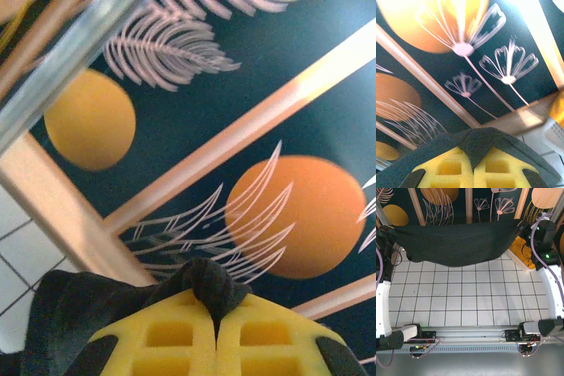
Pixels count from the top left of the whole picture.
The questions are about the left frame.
Q: Q: distance between pixel column 224, row 132 and the black t-shirt at column 210, row 286? Use a full sentence.
A: The distance from pixel column 224, row 132 to the black t-shirt at column 210, row 286 is 43.4 cm.
Q: Let me know the depth of the black t-shirt at column 210, row 286. Use a full sentence.
A: From where the picture was taken, the black t-shirt at column 210, row 286 is about 7.8 cm away.
Q: Is pixel column 264, row 212 further back in the scene than pixel column 27, row 177? Return a boolean.
A: False
